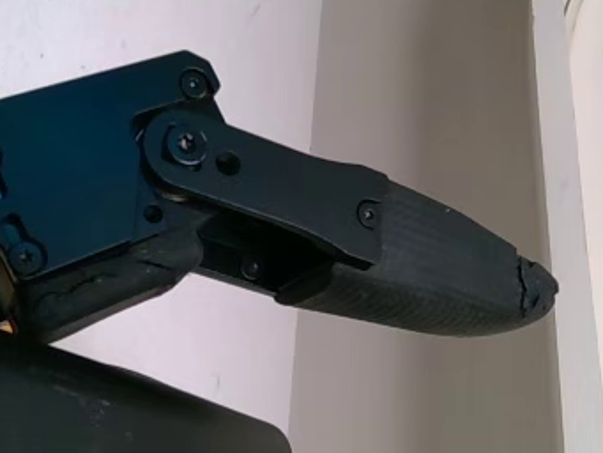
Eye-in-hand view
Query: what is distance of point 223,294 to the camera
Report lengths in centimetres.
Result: ~54.4 cm
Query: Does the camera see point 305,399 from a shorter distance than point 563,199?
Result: Yes
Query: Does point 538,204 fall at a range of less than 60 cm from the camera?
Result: No
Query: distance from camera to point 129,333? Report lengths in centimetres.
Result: ~40.4 cm
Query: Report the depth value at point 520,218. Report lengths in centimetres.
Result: ~87.9 cm
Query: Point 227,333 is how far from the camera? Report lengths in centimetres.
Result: ~54.7 cm
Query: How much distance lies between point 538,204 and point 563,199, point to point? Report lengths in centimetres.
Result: ~5.1 cm
